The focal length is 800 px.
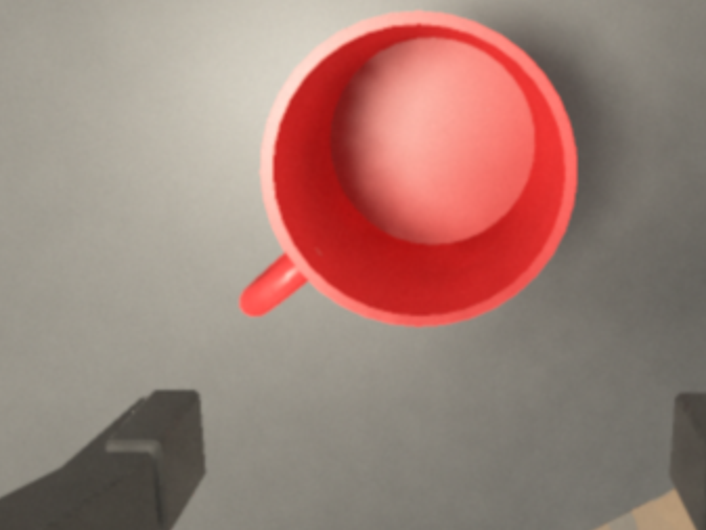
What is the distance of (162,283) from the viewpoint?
13.86 inches

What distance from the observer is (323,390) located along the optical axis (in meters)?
0.35

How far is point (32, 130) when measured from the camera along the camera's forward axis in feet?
1.13

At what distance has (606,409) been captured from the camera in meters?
0.34

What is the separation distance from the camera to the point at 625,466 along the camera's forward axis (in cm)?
34.4

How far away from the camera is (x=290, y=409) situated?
358mm

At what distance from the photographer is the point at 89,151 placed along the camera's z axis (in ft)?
1.12
